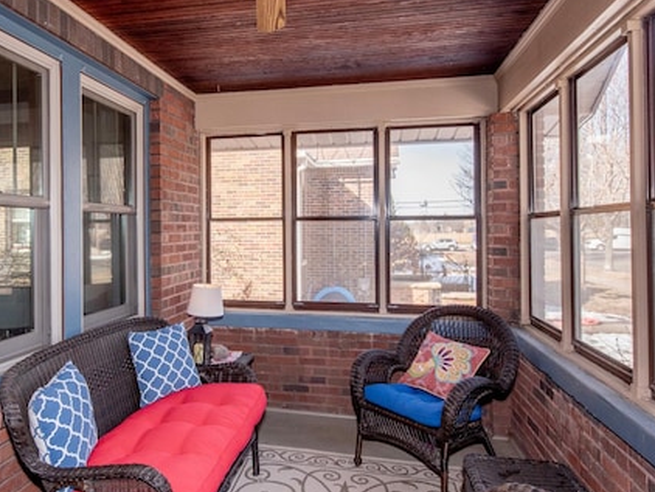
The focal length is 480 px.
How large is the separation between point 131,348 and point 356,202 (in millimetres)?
2152

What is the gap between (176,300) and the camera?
3.61 meters

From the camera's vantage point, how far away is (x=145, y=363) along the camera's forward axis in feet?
8.46

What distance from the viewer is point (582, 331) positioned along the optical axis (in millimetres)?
2625

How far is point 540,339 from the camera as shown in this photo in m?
3.14

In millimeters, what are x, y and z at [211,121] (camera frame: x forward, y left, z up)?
(4007, 998, 1072)

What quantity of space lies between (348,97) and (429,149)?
79cm

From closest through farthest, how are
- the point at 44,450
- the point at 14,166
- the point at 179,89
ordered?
the point at 44,450 < the point at 14,166 < the point at 179,89

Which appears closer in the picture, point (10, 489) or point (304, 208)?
point (10, 489)

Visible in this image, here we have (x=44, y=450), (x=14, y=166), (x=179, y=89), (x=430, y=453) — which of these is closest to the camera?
(x=44, y=450)

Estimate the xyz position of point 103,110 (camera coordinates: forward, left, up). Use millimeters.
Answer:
(2971, 1448, 873)

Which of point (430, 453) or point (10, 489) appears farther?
point (430, 453)

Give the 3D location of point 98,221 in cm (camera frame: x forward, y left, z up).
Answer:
(292, 144, 16)

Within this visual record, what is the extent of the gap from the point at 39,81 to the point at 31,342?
4.36 feet

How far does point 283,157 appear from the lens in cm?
410

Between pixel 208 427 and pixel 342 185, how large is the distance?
236cm

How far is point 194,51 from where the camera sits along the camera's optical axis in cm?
305

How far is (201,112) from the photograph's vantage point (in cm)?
402

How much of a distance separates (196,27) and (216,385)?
207 cm

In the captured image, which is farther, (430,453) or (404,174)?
(404,174)

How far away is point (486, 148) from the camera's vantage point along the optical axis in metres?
3.75

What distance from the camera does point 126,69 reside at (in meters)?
2.92

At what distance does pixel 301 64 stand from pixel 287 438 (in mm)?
2661
